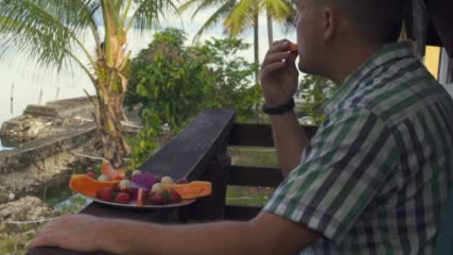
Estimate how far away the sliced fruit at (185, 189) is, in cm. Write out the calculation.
Endpoints: (166, 188), (210, 182)
Physical span ~ 11.0 cm
Apparent span = sqrt((210 - 166)**2 + (188 - 182)**2) = 44 px
Focal length ~ 650 px
Distance from the camera = focal length * physical span / apparent span = 650 * 11.0 / 44 = 162.5 cm
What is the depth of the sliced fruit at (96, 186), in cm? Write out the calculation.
Endpoints: (70, 177), (112, 186)
Physical span ~ 10.5 cm
Apparent span = sqrt((112 - 70)**2 + (186 - 177)**2) = 43 px
Distance from the camera = focal length * physical span / apparent span = 650 * 10.5 / 43 = 158.7 cm
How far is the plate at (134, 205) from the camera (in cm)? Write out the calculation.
Endpoints: (85, 197), (196, 200)
Physical span ~ 25.5 cm
Apparent span = sqrt((196 - 85)**2 + (200 - 197)**2) = 111 px
Distance from the camera = focal length * physical span / apparent span = 650 * 25.5 / 111 = 149.3 cm
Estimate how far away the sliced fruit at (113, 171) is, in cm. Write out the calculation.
Endpoints: (101, 165), (124, 178)
Physical span ~ 6.8 cm
Apparent span = sqrt((124 - 101)**2 + (178 - 165)**2) = 26 px
Distance from the camera = focal length * physical span / apparent span = 650 * 6.8 / 26 = 170.0 cm
